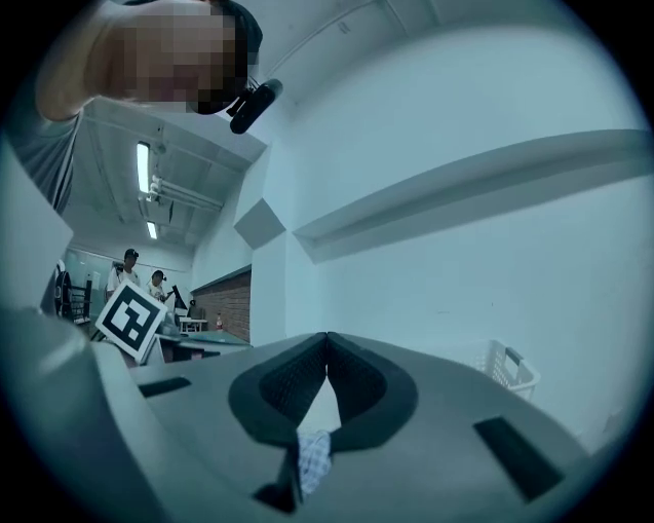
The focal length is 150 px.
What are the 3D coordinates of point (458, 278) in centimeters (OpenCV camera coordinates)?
(44.3, 6.0, 43.0)

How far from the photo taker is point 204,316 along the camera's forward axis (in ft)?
7.806

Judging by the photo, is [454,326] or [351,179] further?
[351,179]

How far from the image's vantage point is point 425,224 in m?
0.527

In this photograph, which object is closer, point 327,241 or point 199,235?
point 327,241

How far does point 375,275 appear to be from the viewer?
2.053 ft

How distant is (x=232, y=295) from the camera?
1565mm

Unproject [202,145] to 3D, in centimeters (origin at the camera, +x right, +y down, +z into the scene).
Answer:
(-164.2, -152.1, 143.5)

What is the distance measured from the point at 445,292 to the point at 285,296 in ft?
2.044

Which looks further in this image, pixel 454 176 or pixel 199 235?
pixel 199 235

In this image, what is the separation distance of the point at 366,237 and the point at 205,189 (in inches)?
116.74

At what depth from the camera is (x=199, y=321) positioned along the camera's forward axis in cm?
226.2

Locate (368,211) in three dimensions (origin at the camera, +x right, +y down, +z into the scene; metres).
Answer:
(0.173, -0.213, 0.626)

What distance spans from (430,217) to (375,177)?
0.261 meters

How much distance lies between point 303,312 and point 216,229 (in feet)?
7.712

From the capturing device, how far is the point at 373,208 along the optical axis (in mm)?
604

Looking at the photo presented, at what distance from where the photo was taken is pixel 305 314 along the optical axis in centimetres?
71.0

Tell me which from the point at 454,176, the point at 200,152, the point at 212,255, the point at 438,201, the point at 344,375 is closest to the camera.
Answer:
the point at 344,375

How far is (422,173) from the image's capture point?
1.331 ft

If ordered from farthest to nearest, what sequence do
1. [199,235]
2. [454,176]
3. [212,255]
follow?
1. [199,235]
2. [212,255]
3. [454,176]

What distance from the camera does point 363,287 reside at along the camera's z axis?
64.7 cm

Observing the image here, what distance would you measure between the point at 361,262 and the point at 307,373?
2.020ft

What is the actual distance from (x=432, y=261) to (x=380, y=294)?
23.6 cm
